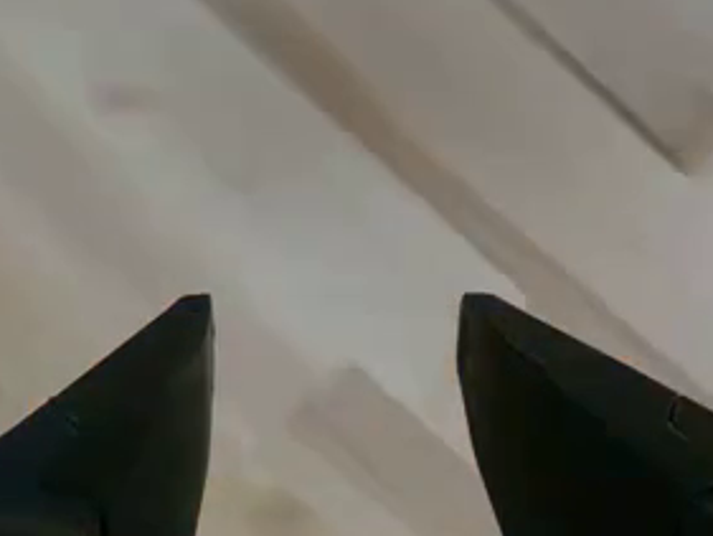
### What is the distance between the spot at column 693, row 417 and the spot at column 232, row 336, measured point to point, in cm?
From the spot at column 693, row 417 to the spot at column 232, row 336 it is 16.0 cm.

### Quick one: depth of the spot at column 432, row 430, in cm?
The estimated depth of the spot at column 432, row 430 from the camera is 22.3 cm.

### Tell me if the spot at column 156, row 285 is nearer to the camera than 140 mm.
No.

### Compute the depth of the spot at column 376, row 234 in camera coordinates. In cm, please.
Along the camera's viewing axis, the spot at column 376, row 234 is 20.5 cm out.

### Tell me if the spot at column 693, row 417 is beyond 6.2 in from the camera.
No.

